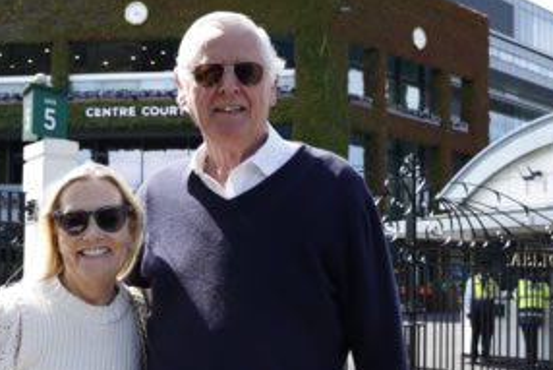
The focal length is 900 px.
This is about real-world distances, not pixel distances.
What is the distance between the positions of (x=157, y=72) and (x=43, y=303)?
98.9 ft

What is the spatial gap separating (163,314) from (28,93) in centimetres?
833

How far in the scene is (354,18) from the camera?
106 ft

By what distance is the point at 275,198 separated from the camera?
2.24 m

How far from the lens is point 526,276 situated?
15.5 metres

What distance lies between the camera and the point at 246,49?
2.40m

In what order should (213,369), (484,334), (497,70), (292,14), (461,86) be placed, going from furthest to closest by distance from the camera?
(497,70)
(461,86)
(292,14)
(484,334)
(213,369)

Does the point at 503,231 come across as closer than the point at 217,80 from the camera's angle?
No

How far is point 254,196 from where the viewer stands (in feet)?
7.41

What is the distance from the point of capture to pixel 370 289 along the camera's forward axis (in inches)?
85.9

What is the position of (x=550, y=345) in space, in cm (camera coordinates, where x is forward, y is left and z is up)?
(1532, -455, -269)

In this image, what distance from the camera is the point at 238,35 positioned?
94.5 inches

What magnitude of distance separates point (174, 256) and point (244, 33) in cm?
62

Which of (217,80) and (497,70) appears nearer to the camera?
(217,80)

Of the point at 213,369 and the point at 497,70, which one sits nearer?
the point at 213,369

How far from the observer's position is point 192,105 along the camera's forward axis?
246cm

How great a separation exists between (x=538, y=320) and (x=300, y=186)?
13658 millimetres

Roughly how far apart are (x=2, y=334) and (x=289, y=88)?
29.3m

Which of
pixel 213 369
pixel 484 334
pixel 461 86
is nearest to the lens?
pixel 213 369

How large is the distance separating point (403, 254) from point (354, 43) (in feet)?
74.1

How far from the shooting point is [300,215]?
86.6 inches

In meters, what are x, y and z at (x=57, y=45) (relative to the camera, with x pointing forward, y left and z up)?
(31.37, 7.68, 4.88)

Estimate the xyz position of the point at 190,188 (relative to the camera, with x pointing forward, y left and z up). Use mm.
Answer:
(2375, 228, -10)
